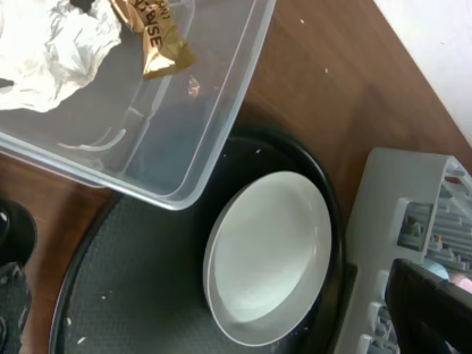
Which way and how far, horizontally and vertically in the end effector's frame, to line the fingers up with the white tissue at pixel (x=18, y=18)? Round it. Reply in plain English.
The alignment correction needed for the white tissue at pixel (x=18, y=18) in the gripper frame is 12 centimeters to the left and 5 centimeters up.
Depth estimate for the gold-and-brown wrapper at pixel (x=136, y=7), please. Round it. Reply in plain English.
It's 28 centimeters away.
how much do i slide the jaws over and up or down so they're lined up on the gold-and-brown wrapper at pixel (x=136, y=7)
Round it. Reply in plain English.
Just 6 centimeters to the left and 5 centimeters up.
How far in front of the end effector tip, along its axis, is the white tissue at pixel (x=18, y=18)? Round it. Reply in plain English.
17 centimeters.
